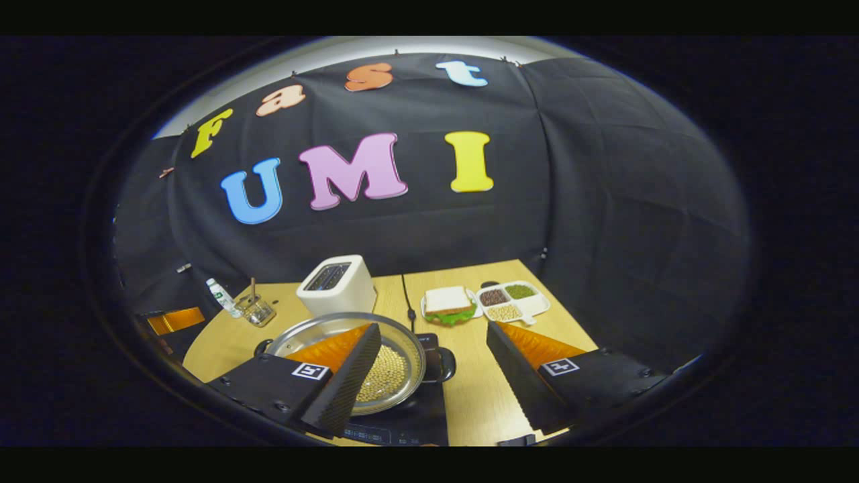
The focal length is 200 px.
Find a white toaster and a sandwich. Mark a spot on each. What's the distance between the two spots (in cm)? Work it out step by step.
White toaster: at (335, 290), depth ≈ 35.7 cm
Sandwich: at (448, 309), depth ≈ 38.7 cm
Difference across the image ≈ 22.2 cm
Depth difference = 38.7 − 35.7 = 3.0 cm
Straight-line distance = √(difference across the image² + depth difference²) = √(22.2² + 3.0²) = 22.4 cm
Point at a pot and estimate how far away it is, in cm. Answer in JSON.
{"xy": [329, 324], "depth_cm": 32.5}
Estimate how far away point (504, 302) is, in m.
0.428
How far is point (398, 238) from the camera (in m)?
0.715
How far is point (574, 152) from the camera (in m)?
0.498
